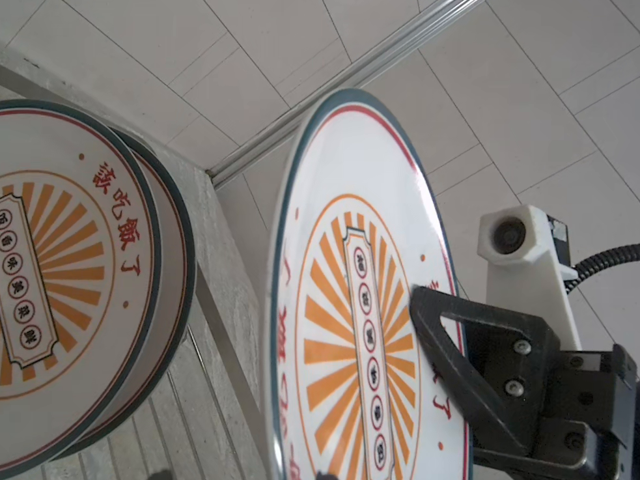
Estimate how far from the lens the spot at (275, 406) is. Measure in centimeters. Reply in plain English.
The camera sees the spot at (275, 406) at a depth of 9.5 centimeters.
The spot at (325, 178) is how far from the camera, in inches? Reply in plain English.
The camera is separated from the spot at (325, 178) by 6.1 inches.
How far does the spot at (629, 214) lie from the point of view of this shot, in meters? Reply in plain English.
In camera coordinates, the spot at (629, 214) has a depth of 0.702 meters.
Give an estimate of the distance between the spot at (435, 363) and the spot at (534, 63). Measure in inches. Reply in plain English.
Measured point to point, the spot at (435, 363) and the spot at (534, 63) are 26.8 inches apart.
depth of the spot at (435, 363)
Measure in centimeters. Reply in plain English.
From where the picture was taken, the spot at (435, 363) is about 22.3 centimeters away.
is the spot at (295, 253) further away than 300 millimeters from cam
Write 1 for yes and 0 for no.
0
